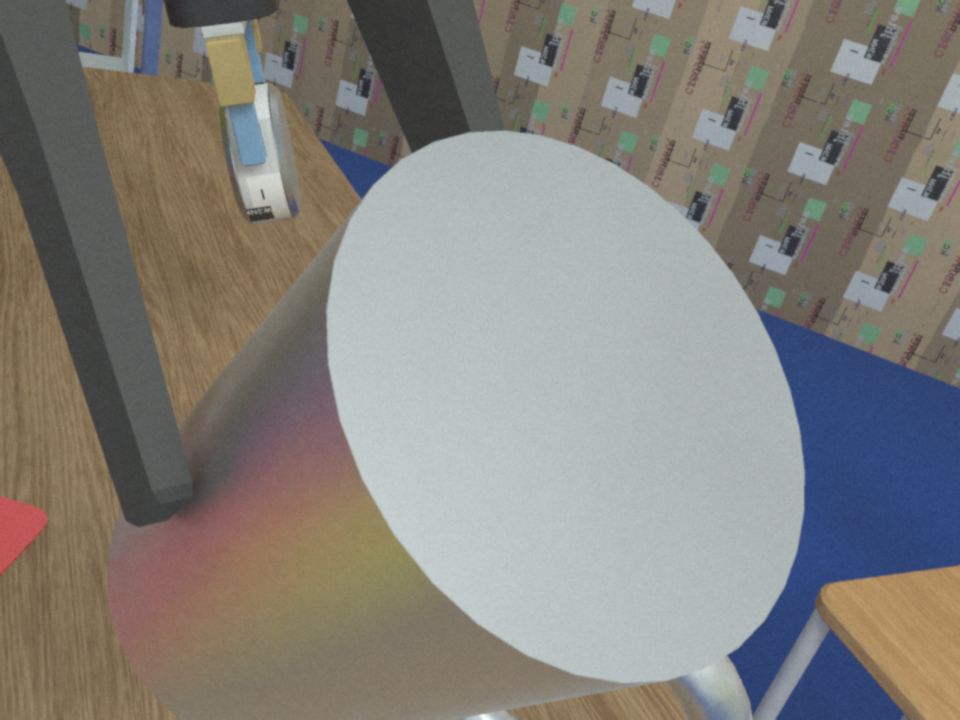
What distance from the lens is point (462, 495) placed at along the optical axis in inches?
4.02

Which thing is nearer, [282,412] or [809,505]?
[282,412]

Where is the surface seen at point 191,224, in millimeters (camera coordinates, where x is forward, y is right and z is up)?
(1008, -311, 146)

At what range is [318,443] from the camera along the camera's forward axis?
0.102 metres

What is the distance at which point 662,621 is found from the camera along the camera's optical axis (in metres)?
0.110

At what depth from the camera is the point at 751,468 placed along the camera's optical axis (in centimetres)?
12.8

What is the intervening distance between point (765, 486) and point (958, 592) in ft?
4.594

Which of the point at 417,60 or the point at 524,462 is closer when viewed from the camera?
the point at 524,462

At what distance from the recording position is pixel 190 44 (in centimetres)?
381.4

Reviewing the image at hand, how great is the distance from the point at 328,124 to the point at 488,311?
376.7 cm

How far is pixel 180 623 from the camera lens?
0.153 meters

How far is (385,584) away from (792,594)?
2.058m

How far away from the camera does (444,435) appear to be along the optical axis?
0.104 metres

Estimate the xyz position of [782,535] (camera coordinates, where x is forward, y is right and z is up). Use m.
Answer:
(0.126, 0.041, -0.024)

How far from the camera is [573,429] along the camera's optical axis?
0.375 feet

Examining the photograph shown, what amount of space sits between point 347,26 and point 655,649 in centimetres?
369.2

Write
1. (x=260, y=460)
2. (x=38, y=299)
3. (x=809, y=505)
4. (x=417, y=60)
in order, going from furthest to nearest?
(x=809, y=505) > (x=38, y=299) > (x=417, y=60) > (x=260, y=460)
